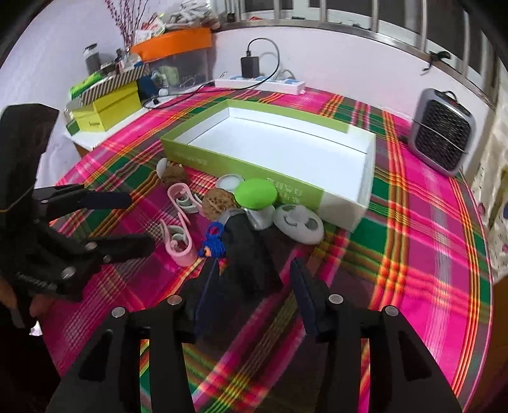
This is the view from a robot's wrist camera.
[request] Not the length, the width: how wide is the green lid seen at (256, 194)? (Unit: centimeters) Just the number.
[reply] 3.4
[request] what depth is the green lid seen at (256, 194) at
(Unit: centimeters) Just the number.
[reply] 15.3
